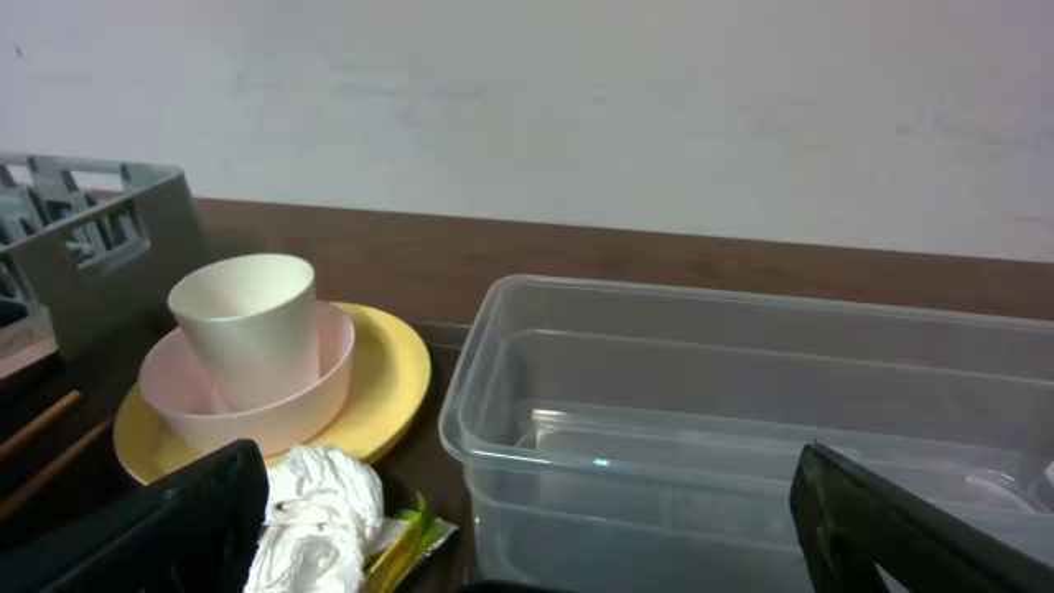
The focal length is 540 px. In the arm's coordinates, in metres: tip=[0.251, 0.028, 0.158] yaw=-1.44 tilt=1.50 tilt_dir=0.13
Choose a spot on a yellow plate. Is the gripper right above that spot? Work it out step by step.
Yellow plate: pixel (368, 427)
Going straight down, the gripper lands: below the picture
Error right in the picture ≈ -0.098 m
Error up in the picture ≈ 0.176 m
Picture right, in the arm's axes = (cos(yaw), sin(yaw)) = (cos(-1.44), sin(-1.44)) = (0.130, -0.991)
Picture up, in the arm's axes = (-sin(yaw), cos(yaw)) = (0.991, 0.130)
Move = error right · picture right + error up · picture up = -0.098 · (0.130, -0.991) + 0.176 · (0.991, 0.130) = (0.162, 0.120) m
New position = tip + move = (0.251, 0.028) + (0.162, 0.120) = (0.413, 0.148) m
Length of the move = √(0.162² + 0.120²) = 0.202 m
Lined up (within 0.02 m)? 0.202 ≥ 0.02, so no
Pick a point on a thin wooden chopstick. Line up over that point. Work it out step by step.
Thin wooden chopstick: pixel (68, 402)
Going straight down, the gripper lands: below the picture
Error right in the picture ≈ -0.292 m
Error up in the picture ≈ 0.193 m
Picture right, in the arm's axes = (cos(yaw), sin(yaw)) = (cos(-1.44), sin(-1.44)) = (0.130, -0.991)
Picture up, in the arm's axes = (-sin(yaw), cos(yaw)) = (0.991, 0.130)
Move = error right · picture right + error up · picture up = -0.292 · (0.130, -0.991) + 0.193 · (0.991, 0.130) = (0.153, 0.314) m
New position = tip + move = (0.251, 0.028) + (0.153, 0.314) = (0.404, 0.342) m
Length of the move = √(0.153² + 0.314²) = 0.349 m
Lined up before moving (within 0.02 m)? 0.349 ≥ 0.02, so no
